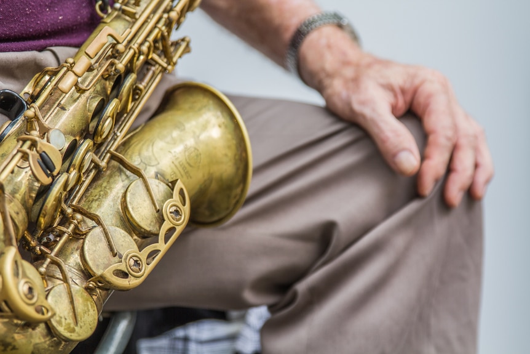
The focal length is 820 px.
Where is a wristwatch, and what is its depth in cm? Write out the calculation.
Location: (310, 28)
Edge pixels: (285, 56), (343, 16)
Span in pixels = √((343 − 285)² + (56 − 16)²) = 70 px
Actual span ≈ 6.6 cm
Depth = focal length × actual span / span in pixels = 820 × 6.6 / 70 = 77.3 cm
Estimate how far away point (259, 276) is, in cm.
63.7
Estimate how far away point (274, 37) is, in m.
0.793
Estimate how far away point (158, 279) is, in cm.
62.9
